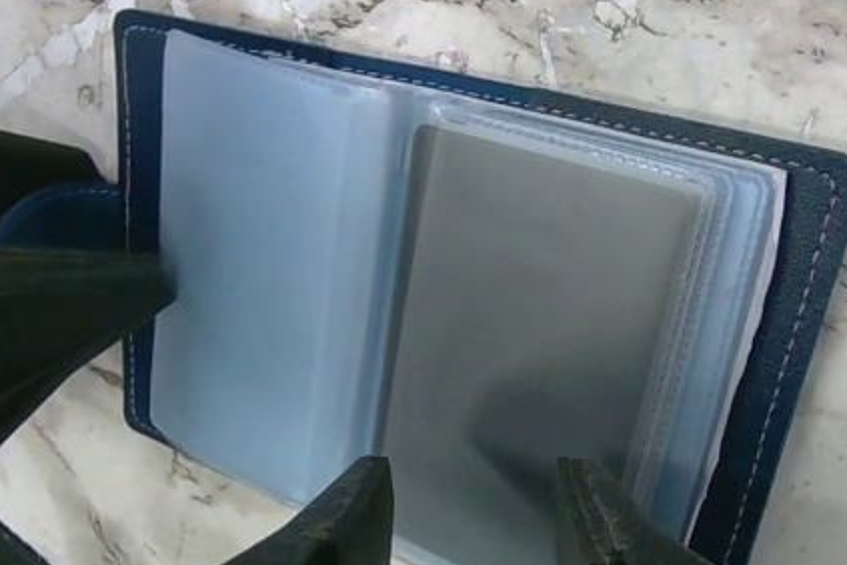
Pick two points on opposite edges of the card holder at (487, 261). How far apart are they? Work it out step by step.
Physical size ≈ 9.3 cm
Edges: (398, 530), (493, 84)
Size in the image = √((493 − 398)² + (530 − 84)²) = 456 px
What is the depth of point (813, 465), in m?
0.15
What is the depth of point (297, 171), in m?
0.17
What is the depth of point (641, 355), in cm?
15.0
